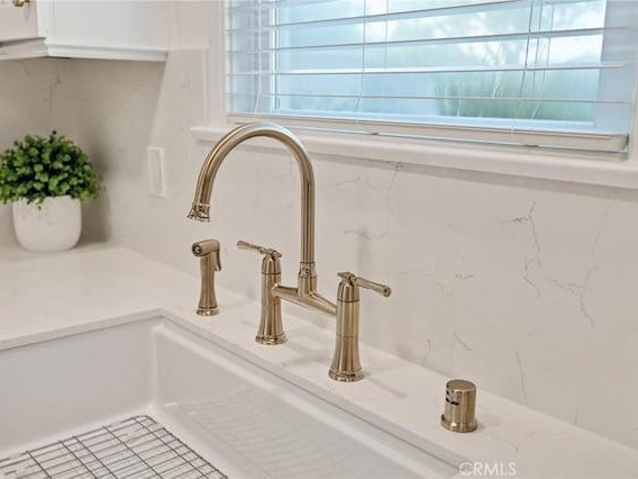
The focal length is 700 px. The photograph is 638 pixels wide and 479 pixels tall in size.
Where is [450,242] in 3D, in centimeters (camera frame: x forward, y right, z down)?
(107, 20, 0)

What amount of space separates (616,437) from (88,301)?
40.3 inches

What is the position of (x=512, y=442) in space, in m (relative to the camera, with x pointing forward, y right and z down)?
(0.92, 0.25, 0.27)

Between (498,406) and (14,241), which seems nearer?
(498,406)

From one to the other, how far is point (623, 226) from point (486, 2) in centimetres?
38

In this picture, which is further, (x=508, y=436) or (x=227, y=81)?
(x=227, y=81)

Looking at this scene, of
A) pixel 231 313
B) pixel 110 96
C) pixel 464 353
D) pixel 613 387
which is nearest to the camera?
pixel 613 387

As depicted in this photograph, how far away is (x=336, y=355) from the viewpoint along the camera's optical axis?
1.10 metres

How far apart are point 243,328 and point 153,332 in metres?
0.22

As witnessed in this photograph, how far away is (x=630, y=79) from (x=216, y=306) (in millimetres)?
843

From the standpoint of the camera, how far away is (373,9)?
1.18 metres

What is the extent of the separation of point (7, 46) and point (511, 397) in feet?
4.41

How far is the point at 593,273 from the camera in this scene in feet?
2.98

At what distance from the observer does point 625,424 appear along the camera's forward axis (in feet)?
2.98

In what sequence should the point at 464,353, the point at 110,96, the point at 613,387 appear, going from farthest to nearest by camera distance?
1. the point at 110,96
2. the point at 464,353
3. the point at 613,387

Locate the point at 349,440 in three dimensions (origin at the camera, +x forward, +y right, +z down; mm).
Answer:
(1005, 44, 286)

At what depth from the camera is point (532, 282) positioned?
978mm

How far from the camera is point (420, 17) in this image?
3.52 feet

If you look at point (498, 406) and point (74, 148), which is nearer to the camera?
point (498, 406)

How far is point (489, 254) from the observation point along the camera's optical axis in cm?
102

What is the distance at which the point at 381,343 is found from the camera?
1.21 meters

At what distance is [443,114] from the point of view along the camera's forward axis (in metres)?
1.13

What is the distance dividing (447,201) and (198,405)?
0.60m
